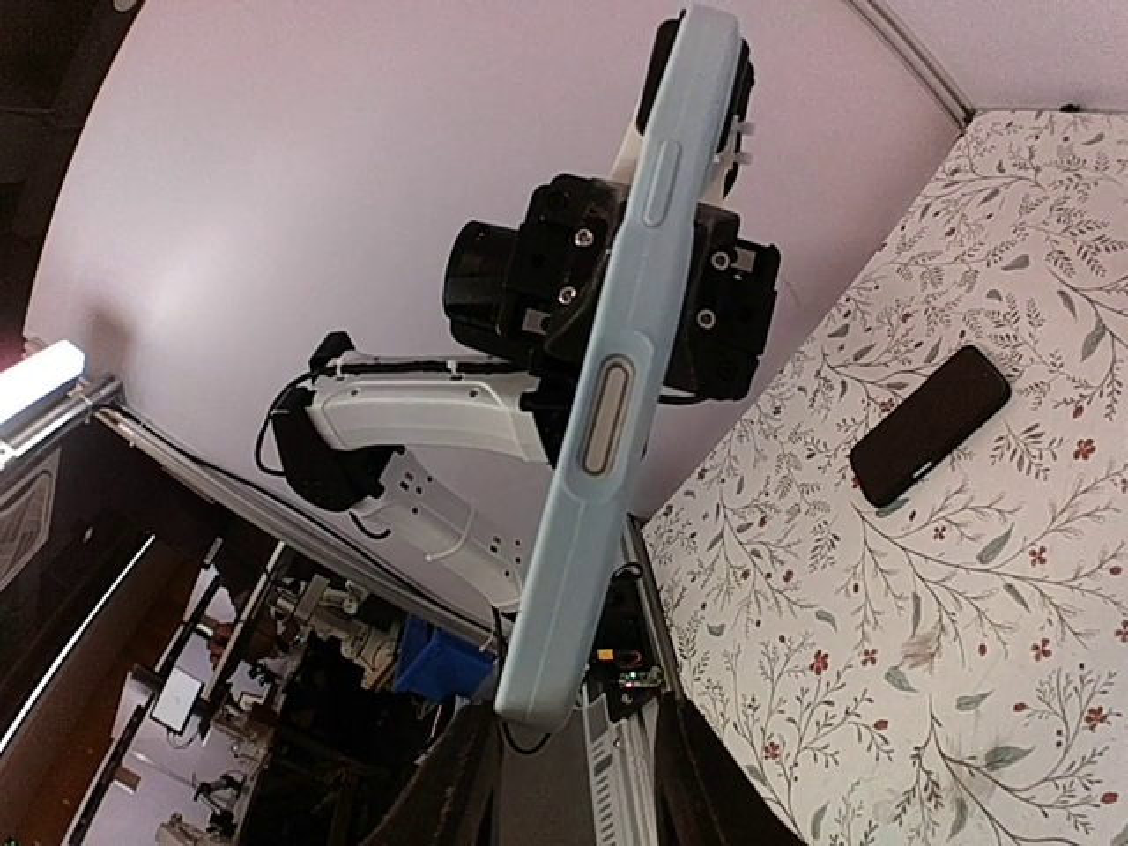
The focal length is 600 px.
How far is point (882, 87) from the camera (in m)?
0.611
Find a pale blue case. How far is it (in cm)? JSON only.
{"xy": [647, 268], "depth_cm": 9.4}
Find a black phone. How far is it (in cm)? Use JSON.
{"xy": [964, 392], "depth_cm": 40.5}
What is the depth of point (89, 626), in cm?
337.9
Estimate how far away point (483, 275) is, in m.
0.290
